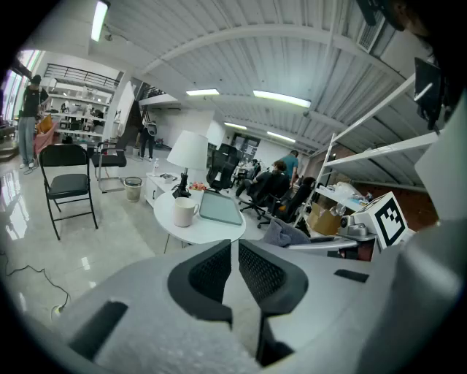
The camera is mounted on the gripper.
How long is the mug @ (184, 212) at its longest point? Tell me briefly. around 11.7 cm
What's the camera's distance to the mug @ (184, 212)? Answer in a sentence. The depth is 37.9 cm.
